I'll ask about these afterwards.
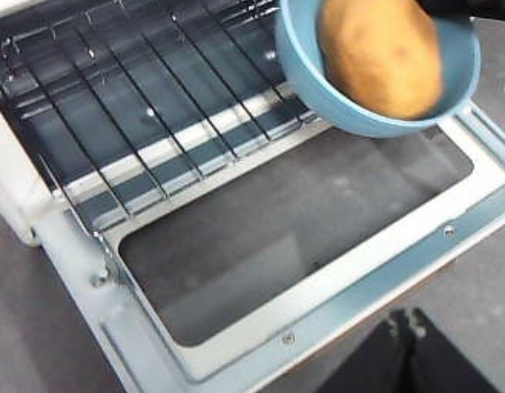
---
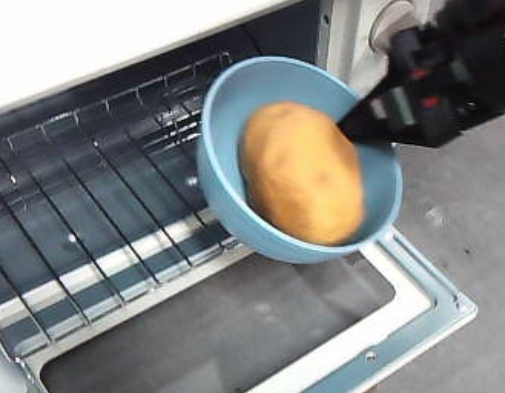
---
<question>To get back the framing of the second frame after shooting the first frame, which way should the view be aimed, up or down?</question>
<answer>up</answer>
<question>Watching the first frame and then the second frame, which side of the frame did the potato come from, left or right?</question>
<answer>right</answer>
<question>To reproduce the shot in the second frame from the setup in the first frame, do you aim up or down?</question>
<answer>up</answer>
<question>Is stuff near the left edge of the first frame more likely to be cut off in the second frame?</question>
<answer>yes</answer>
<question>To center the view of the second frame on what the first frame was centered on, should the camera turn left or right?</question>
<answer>left</answer>
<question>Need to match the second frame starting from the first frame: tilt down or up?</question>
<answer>up</answer>
